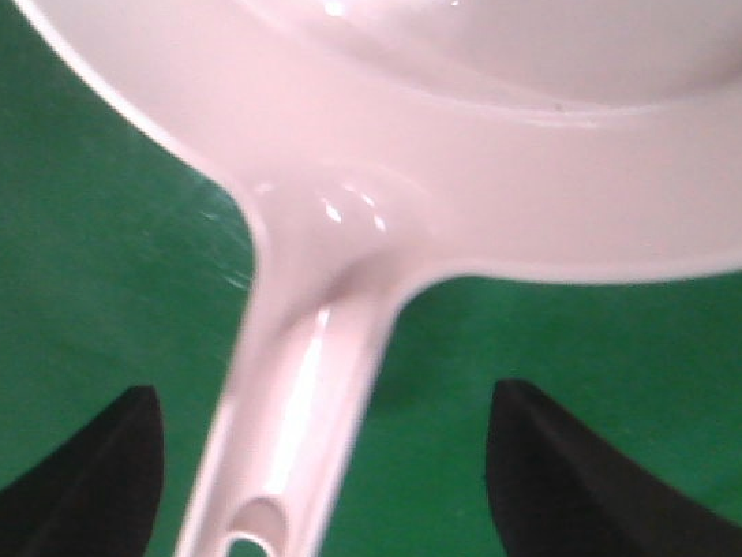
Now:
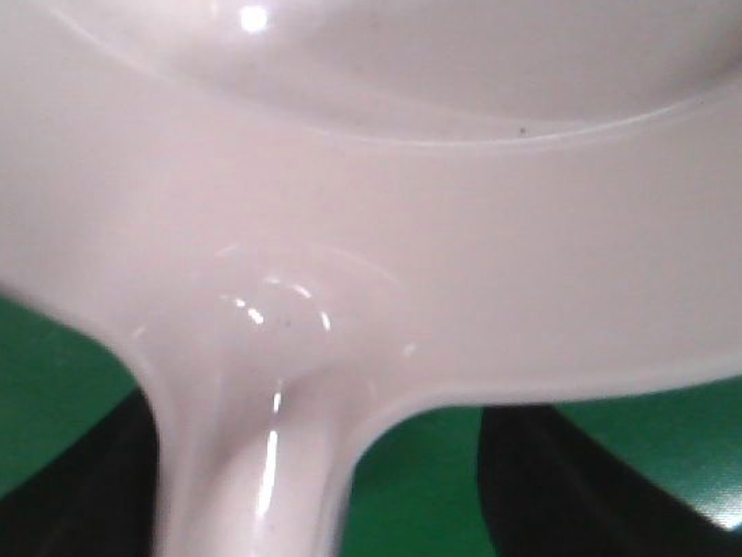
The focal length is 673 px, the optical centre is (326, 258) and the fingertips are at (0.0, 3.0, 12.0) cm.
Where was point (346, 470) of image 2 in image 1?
[383, 319]
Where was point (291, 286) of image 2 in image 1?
[361, 195]
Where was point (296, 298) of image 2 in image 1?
[363, 204]
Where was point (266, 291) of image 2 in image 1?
[343, 195]
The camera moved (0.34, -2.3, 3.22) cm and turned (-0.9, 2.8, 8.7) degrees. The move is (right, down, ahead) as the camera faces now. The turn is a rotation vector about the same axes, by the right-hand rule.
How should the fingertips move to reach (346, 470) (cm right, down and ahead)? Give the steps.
Same point in image 1: (383, 319)
Lens distortion: small
With the camera's turn undone = (383, 319) rotated by (0.9, -2.8, -8.7) degrees = (358, 301)
Parallax in y = 301 - 470 = -169 px
Pixels from centre = 301 - 258 = 43 px
Depth = (focal length * move down - pixels from centre * move ahead) / parallax = (673 * (-2.3) - 43 * 3.22) / (-169) = (-1547.9 - 138.46) / (-169) = -1686.36 / (-169) = 10.0 cm
Right of the camera = (x - centre x) * depth / focal length = (346 - 326) * 10.0 / 673 = 0.3 cm
Down from the camera = (y - centre y) * depth / focal length = (470 - 258) * 10.0 / 673 = 3.2 cm
Offset = (right, down, depth) - fingertips = (0.3, 3.2, 10.0) - (0.0, 3.0, 12.0) = (0.3, 0.2, -2.0) cm
Between the fingers? yes
